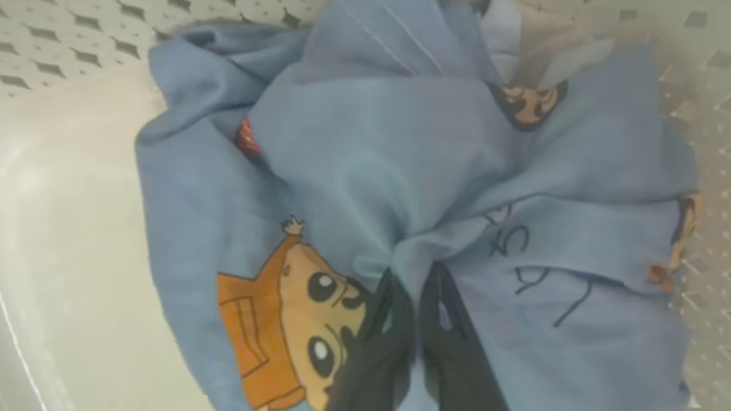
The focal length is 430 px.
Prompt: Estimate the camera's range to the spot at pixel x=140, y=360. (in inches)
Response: 7.4 inches

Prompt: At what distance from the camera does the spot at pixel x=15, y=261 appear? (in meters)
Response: 0.180 meters

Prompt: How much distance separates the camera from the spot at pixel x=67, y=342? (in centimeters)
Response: 18.8 centimeters

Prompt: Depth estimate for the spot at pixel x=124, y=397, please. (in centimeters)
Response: 19.2 centimeters

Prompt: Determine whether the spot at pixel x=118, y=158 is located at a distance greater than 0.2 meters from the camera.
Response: Nope

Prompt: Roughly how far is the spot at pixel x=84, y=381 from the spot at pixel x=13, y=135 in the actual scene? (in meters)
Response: 0.101 meters

